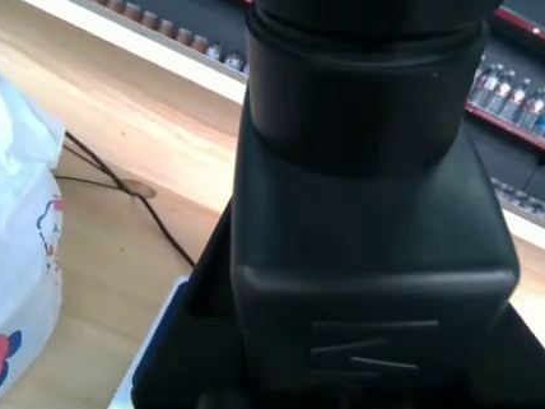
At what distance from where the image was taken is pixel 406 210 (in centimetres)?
6.0

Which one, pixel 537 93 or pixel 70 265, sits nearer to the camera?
pixel 70 265

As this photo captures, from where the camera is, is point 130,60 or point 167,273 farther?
point 130,60

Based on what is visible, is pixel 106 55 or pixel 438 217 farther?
pixel 106 55

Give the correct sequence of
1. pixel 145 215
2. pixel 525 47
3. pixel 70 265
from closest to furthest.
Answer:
pixel 70 265 → pixel 145 215 → pixel 525 47

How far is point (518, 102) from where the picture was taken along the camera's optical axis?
5.569 ft

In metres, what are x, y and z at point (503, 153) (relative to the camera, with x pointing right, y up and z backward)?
(1.010, 0.222, -1.746)

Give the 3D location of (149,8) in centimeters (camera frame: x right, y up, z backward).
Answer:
(-48.8, 78.4, -169.6)

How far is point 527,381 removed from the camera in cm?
6.7

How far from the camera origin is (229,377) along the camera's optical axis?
0.070 m

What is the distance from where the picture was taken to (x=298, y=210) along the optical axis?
2.38 inches

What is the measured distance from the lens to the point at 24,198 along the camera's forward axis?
22.1 cm

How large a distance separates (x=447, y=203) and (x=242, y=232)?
0.100 feet

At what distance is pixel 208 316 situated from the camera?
0.260 feet

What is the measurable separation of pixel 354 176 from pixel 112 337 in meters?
0.263

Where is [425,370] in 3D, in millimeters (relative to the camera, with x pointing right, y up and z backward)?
(25, -27, -66)

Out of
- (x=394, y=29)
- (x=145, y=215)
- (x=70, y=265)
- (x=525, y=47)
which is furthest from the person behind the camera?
(x=525, y=47)

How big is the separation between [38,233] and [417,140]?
0.216 meters

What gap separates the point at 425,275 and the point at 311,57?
0.032 meters

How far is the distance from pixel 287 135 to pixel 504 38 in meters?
2.007

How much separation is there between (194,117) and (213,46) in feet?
4.070

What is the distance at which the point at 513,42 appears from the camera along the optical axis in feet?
5.508

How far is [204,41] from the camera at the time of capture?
1603mm
